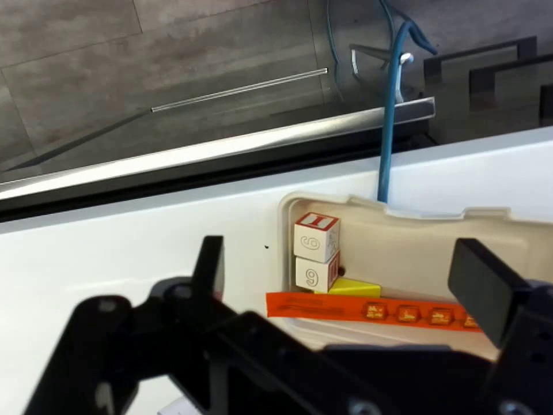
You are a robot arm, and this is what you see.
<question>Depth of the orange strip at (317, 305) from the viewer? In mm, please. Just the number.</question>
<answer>373</answer>
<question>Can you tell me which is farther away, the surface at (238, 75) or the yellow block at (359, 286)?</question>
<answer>surface at (238, 75)</answer>
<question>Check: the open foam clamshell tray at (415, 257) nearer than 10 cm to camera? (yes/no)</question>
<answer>no</answer>
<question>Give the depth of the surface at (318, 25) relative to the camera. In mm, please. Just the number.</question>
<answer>1122</answer>
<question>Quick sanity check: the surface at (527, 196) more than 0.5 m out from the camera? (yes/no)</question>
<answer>no</answer>
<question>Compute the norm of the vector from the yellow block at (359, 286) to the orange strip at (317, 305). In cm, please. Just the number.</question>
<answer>4.1</answer>
